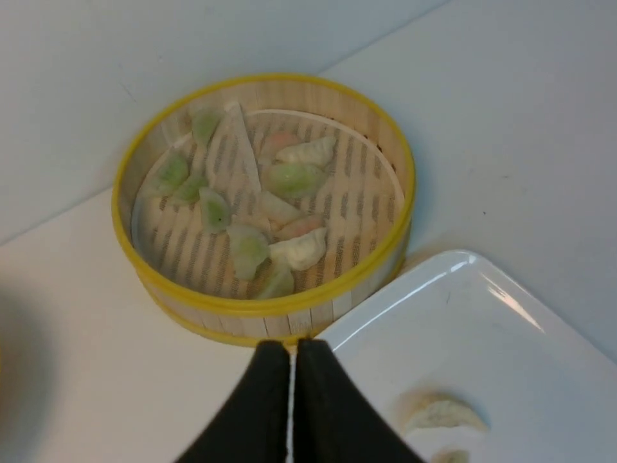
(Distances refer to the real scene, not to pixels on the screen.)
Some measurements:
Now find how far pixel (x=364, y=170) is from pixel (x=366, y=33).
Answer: Estimated: 23.7 centimeters.
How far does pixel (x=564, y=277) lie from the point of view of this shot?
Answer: 51.1 centimeters or so.
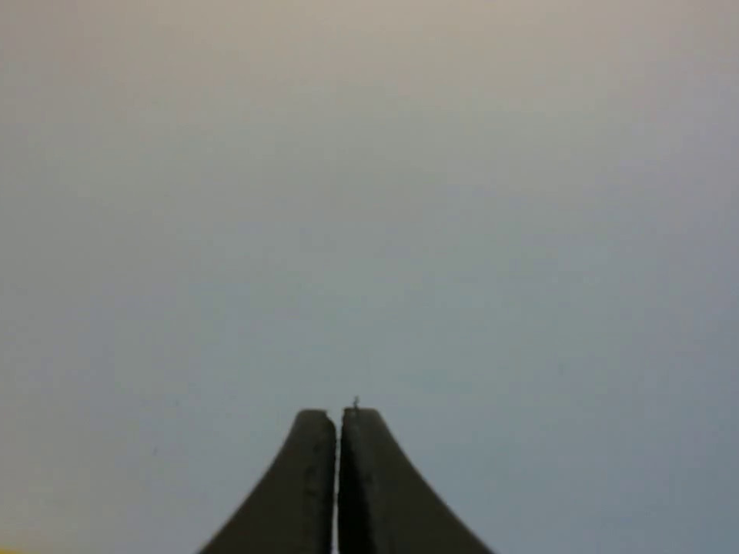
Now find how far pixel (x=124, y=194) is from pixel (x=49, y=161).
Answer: Estimated: 6.2 centimeters.
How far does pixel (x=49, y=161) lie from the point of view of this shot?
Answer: 54.0 centimeters or so.
